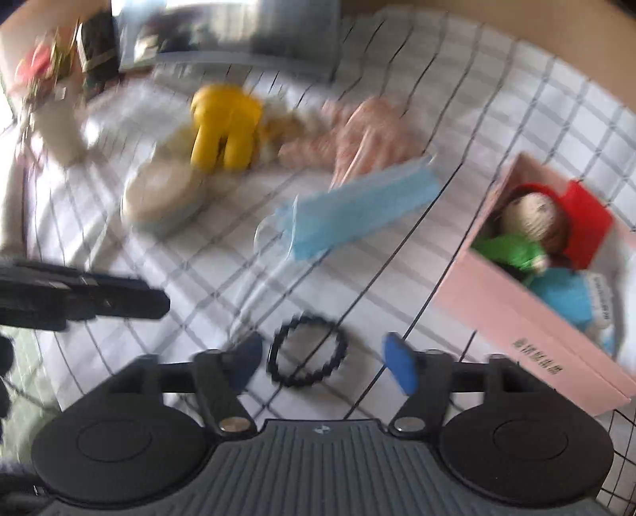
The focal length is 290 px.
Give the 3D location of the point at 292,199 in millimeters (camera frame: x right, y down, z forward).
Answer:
(-31, -70, 297)

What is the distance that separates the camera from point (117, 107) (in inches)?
16.30

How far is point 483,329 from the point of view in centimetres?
20.7

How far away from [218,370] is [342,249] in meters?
0.191

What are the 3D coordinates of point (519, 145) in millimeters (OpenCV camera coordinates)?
(228, -144, 267)

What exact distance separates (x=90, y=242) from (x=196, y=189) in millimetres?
151

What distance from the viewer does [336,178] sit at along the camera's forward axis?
29.0 cm

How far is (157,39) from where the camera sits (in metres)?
0.416

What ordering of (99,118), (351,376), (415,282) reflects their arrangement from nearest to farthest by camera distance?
(351,376)
(415,282)
(99,118)

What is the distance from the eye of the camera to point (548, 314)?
0.156m

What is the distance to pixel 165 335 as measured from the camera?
212 mm

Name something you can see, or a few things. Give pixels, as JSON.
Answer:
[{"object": "black hair tie", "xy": [306, 349]}]

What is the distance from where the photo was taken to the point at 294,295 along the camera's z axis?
232 millimetres

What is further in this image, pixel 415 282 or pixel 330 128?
pixel 330 128

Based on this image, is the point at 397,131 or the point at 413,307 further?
the point at 397,131

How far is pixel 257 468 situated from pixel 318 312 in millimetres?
179

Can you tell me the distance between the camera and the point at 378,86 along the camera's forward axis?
33.6cm

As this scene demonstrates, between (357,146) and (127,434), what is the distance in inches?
11.74
